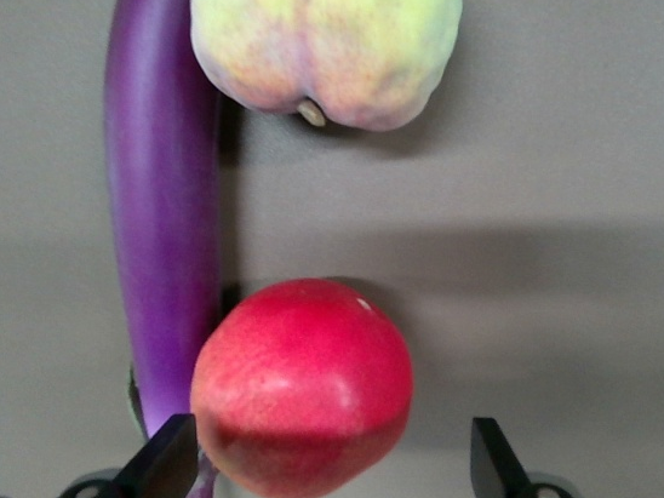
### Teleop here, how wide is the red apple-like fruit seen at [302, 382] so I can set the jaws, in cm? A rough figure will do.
8 cm

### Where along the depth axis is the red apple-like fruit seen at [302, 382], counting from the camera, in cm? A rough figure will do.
15 cm

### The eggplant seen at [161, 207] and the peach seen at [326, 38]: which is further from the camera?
The eggplant

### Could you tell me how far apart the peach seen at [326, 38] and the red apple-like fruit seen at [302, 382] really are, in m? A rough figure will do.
0.10 m

